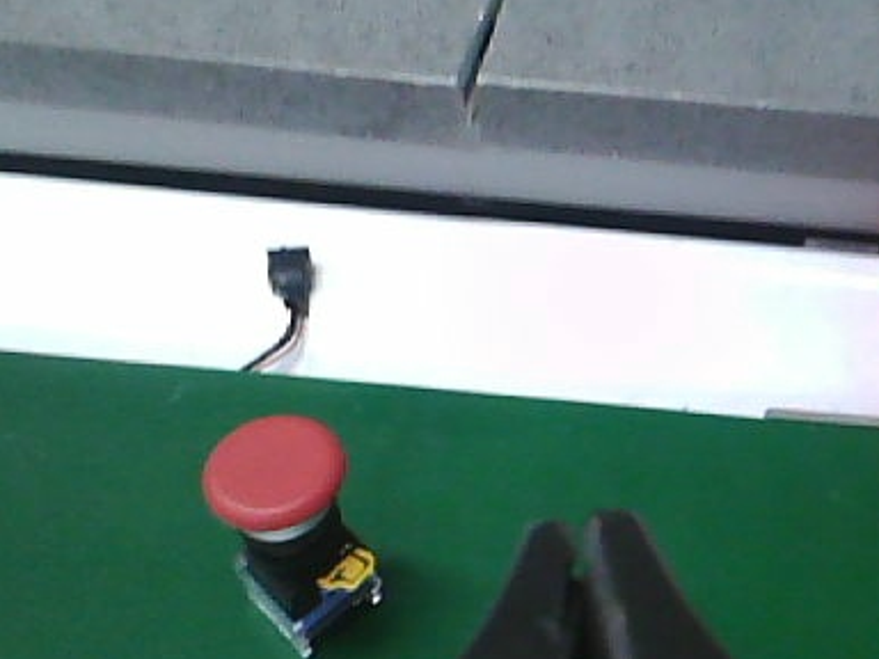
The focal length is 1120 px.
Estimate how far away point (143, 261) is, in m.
0.570
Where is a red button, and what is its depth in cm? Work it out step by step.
Position in the image: (275, 472)
Edges: (209, 505), (340, 439)
Size in the image = √((340 − 209)² + (505 − 439)²) = 147 px
Actual size ≈ 3.8 cm
Distance = focal length × actual size / size in the image = 1120 × 3.8 / 147 = 29.0 cm
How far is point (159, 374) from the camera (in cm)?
42.5
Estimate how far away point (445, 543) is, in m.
0.378
